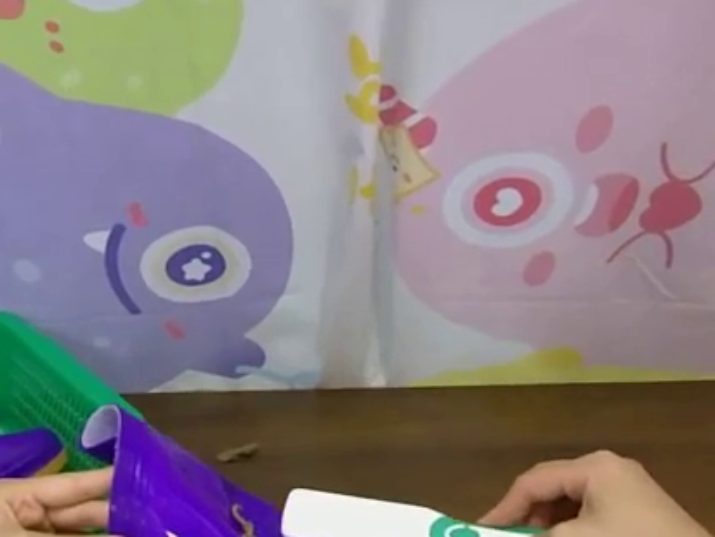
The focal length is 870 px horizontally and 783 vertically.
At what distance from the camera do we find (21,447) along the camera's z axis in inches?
23.28

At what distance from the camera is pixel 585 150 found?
0.615 m

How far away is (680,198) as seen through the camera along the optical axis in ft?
2.156

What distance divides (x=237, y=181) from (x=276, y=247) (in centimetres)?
7.2

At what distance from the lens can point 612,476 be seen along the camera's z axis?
0.438 m

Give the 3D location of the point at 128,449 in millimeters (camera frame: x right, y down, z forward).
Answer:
(-120, 105, 441)

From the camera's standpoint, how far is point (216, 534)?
1.407ft

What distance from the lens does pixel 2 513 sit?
0.411 m

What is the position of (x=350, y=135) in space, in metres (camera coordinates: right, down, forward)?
(-0.007, -0.098, 0.606)

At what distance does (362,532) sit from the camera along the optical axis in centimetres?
47.3

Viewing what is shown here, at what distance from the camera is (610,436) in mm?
793

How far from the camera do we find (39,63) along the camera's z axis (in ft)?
1.756

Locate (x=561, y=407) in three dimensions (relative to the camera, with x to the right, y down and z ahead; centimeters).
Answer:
(18.6, 14.3, 81.6)
